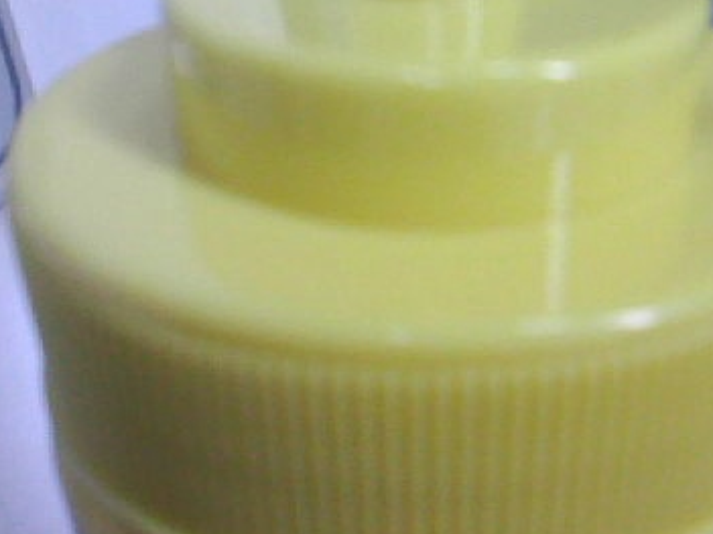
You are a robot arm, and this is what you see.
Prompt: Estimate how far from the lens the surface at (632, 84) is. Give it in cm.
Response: 6.3

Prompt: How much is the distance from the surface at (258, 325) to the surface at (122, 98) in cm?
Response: 2.8

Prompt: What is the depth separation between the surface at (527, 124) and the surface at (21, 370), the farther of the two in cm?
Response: 18.5

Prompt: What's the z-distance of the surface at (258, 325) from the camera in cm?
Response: 5.6

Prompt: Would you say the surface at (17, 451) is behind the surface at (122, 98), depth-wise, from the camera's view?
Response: Yes

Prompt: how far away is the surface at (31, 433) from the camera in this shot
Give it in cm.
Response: 24.5

